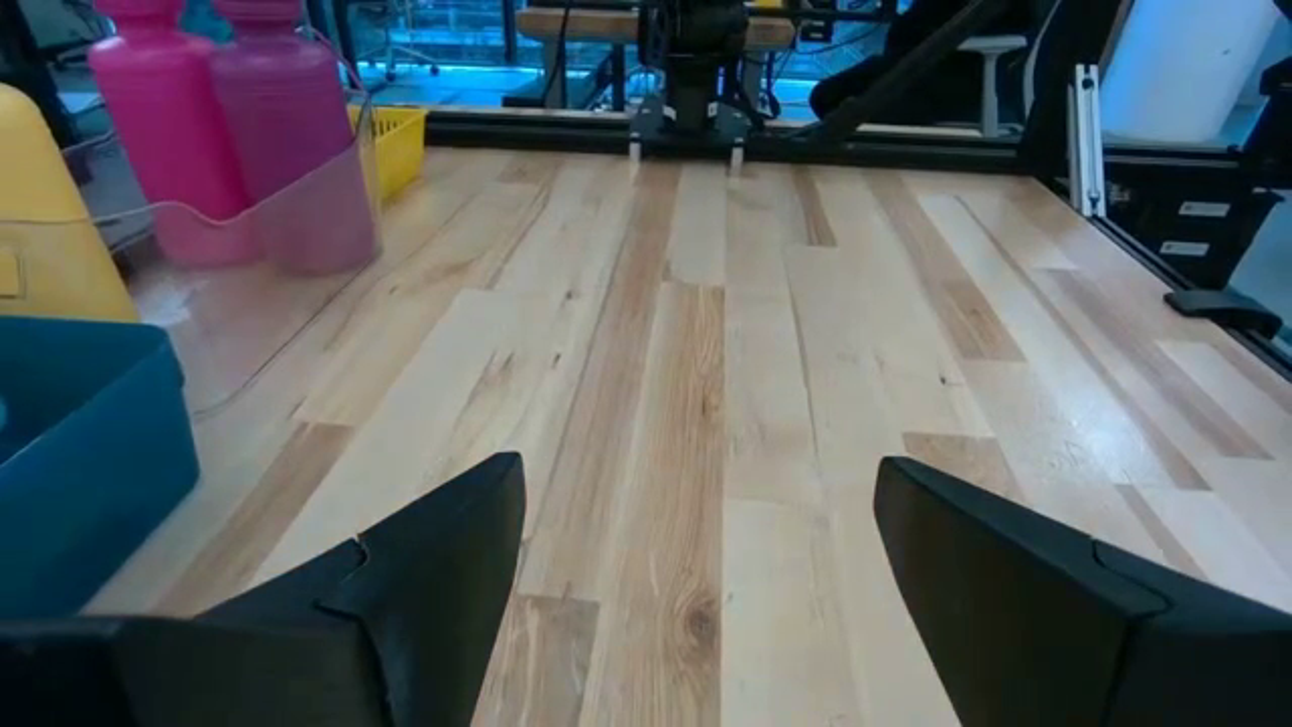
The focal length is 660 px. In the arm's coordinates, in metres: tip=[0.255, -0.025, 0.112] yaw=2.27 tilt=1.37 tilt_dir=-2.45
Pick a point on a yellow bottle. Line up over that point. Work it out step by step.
Yellow bottle: pixel (61, 281)
Spot straight below the gripper: below the picture
Error right in the picture: about -0.287 m
Error up in the picture: about 0.197 m
Picture right, in the arm's axes = (cos(yaw), sin(yaw)) = (cos(2.27), sin(2.27)) = (-0.644, 0.765)
Picture up, in the arm's axes = (-sin(yaw), cos(yaw)) = (-0.765, -0.644)
Move = error right * picture right + error up * picture up = -0.287 * (-0.644, 0.765) + 0.197 * (-0.765, -0.644) = (0.034, -0.346) m
Goal = tip + move = (0.255, -0.025) + (0.034, -0.346) = (0.289, -0.371) m
Length of the move = sqrt(0.034^2 + (-0.346)^2) = 0.348 m
Lined up before moving (within 0.02 m)? 0.348 >= 0.02, so no
